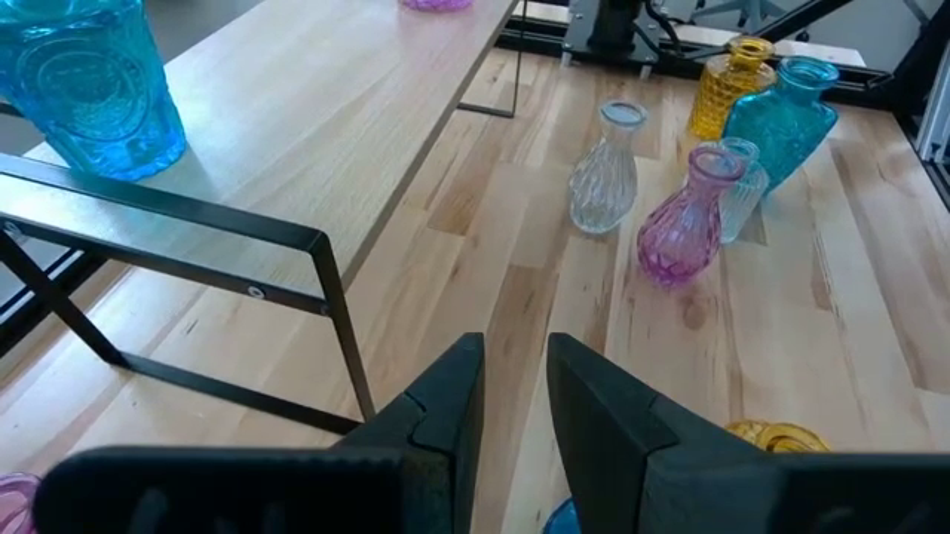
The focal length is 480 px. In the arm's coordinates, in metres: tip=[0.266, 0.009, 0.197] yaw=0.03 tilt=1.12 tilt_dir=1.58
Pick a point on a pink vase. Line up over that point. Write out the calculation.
Pink vase: pixel (677, 238)
Going straight down, the gripper lands: below the image
Gap right in the image ≈ 0.146 m
Gap up in the image ≈ 0.212 m
Image right, in the arm's axes = (cos(yaw), sin(yaw)) = (cos(0.03), sin(0.03)) = (1.000, 0.030)
Image up, in the arm's axes = (-sin(yaw), cos(yaw)) = (-0.030, 1.000)
Move = gap right * image right + gap up * image up = 0.146 * (1.000, 0.030) + 0.212 * (-0.030, 1.000) = (0.140, 0.216) m
Target = tip + move = (0.266, 0.009) + (0.140, 0.216) = (0.406, 0.225) m
Length of the move = sqrt(0.140^2 + 0.216^2) = 0.257 m
Lined up already (within 0.02 m)? 0.257 >= 0.02, so no
